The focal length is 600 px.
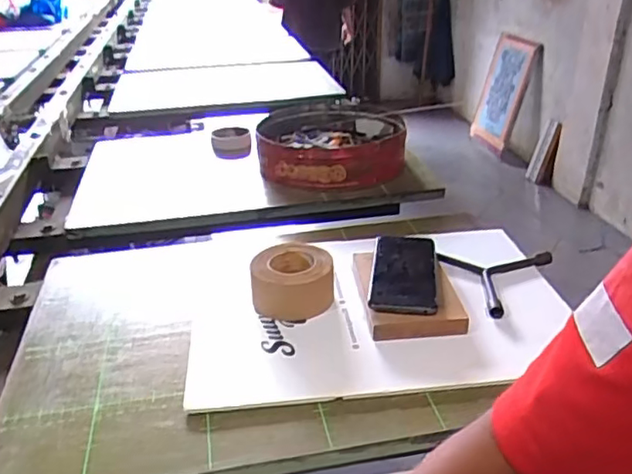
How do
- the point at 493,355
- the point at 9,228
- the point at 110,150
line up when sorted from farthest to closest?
the point at 110,150, the point at 9,228, the point at 493,355

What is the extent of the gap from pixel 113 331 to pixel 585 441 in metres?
0.502

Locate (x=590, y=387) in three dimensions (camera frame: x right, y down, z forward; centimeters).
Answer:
(13.5, 7.4, 29.4)

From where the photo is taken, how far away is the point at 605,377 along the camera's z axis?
0.290 m

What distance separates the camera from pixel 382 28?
2.761m

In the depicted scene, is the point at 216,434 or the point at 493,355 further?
the point at 493,355

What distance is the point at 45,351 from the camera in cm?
62.7

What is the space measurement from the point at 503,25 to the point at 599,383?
2.677 m

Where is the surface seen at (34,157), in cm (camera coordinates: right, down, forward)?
(-51.3, -14.4, 108.7)

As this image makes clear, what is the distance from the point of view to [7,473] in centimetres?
49.3

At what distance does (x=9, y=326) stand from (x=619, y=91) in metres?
2.250

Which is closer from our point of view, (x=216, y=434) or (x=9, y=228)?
(x=216, y=434)

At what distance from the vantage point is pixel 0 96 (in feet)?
4.829

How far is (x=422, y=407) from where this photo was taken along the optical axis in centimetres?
54.2

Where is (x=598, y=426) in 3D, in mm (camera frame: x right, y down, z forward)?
(138, 93, 292)

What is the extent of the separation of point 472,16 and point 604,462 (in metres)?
2.742

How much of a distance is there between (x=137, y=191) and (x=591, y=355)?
1284mm

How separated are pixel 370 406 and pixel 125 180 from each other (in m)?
1.023

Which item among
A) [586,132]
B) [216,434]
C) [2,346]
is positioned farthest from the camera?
[586,132]

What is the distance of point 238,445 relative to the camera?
1.673 feet

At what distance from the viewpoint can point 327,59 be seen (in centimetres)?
258.3

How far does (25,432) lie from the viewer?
0.527 m

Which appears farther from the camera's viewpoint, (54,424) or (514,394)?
(54,424)
